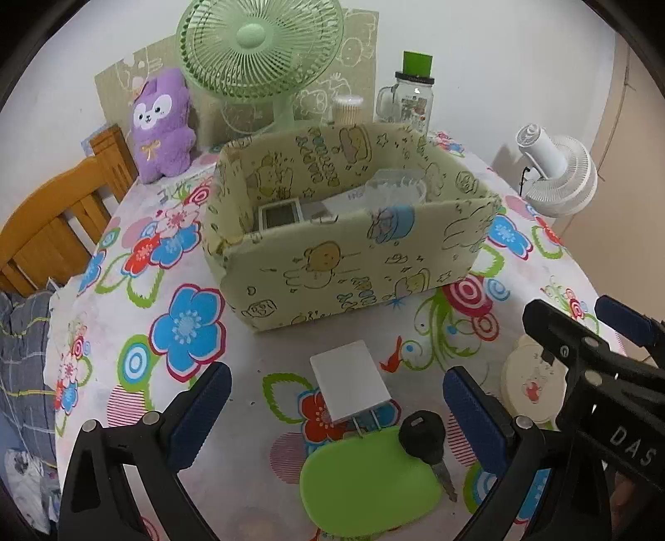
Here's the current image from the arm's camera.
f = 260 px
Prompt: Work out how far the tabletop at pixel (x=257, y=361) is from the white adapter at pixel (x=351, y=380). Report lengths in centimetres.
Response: ~7.7 centimetres

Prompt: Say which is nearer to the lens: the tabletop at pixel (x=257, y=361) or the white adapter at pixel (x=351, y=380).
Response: The white adapter, I think.

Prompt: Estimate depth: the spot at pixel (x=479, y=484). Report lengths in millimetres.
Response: About 123 millimetres.

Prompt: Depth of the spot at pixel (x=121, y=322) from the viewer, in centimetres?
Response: I'd say 19.9 centimetres.

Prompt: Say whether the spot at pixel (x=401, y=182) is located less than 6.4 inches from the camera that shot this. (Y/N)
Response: N

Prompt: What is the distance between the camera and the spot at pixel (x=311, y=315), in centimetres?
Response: Somewhere near 19.0 centimetres.

